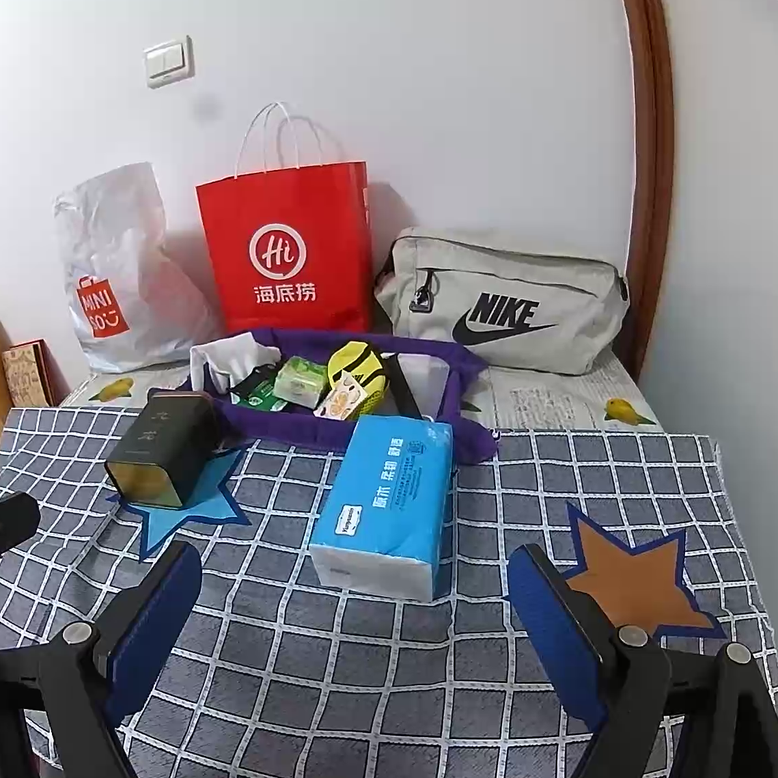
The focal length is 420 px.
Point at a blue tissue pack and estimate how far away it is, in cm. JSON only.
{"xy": [374, 539], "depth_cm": 28.3}
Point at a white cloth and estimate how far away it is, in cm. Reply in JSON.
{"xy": [234, 357], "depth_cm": 53.3}
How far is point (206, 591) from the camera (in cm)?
30.9
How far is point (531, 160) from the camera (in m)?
0.54
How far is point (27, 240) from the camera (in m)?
0.64
